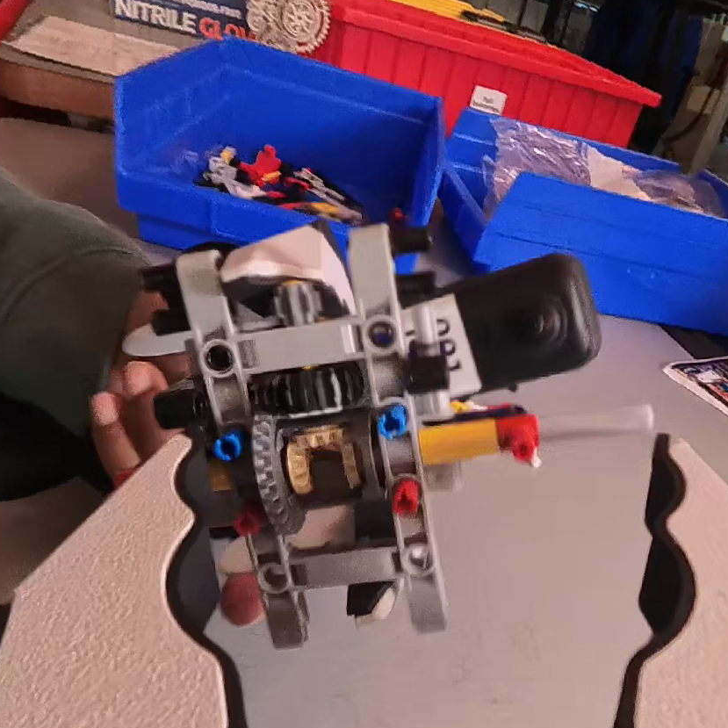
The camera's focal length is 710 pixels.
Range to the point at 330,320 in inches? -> approx. 5.5 inches
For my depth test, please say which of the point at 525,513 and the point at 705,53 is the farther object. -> the point at 705,53
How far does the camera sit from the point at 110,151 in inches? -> approx. 28.1 inches
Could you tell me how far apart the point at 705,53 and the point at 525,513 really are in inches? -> approx. 228.5 inches
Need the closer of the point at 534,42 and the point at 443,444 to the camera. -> the point at 443,444
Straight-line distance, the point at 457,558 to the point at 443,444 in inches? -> approx. 7.5 inches
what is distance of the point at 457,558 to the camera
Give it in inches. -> approx. 12.4 inches
